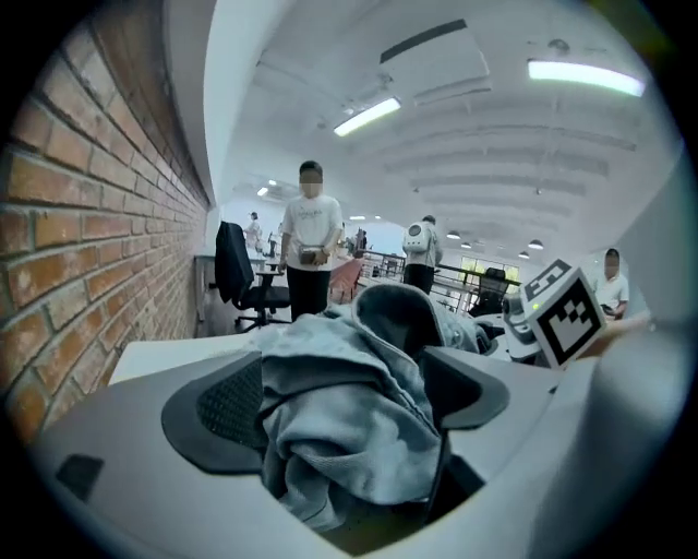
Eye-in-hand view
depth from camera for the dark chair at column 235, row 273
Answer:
119.0 centimetres
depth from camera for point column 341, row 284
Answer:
270.1 centimetres
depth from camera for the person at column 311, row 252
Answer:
118.6 centimetres
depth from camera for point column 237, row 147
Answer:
199.2 centimetres
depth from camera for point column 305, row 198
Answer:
119.7 centimetres
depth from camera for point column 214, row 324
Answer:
148.4 centimetres
